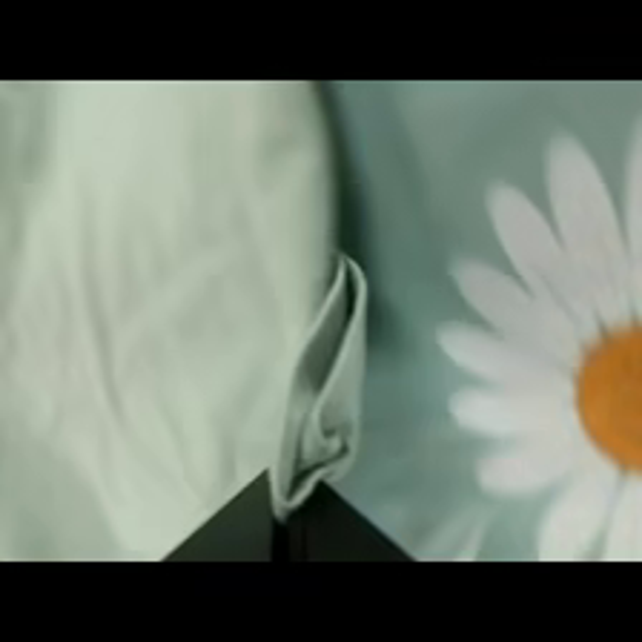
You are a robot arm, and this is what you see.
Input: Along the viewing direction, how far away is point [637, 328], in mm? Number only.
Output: 154
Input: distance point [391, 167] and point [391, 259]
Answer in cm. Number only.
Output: 2.7
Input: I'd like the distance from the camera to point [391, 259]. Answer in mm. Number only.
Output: 197
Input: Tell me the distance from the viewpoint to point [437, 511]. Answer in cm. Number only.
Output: 22.2
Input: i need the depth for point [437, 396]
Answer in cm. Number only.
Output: 20.4
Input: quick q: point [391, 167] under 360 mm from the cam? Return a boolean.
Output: True
